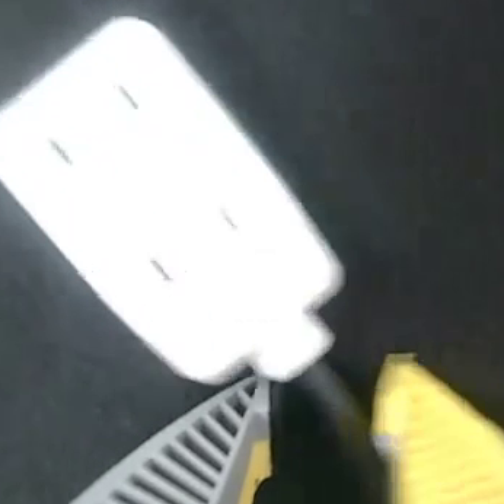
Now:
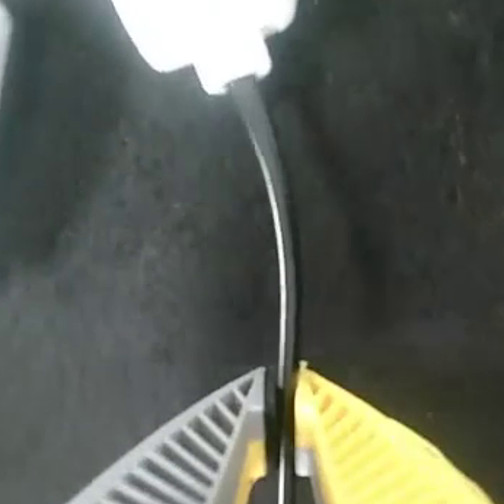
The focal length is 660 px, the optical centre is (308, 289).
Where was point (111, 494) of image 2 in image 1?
on the gripper
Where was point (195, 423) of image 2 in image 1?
on the gripper
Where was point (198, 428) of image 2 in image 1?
on the gripper
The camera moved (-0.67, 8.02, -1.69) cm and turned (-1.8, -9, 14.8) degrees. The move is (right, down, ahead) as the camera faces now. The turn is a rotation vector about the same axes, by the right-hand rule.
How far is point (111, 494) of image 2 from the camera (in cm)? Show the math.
In image 1: it moves with the camera, so can't triangulate
Estimated depth ≈ 9.1 cm
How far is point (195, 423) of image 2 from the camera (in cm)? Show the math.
In image 1: it moves with the camera, so can't triangulate
Estimated depth ≈ 10.7 cm
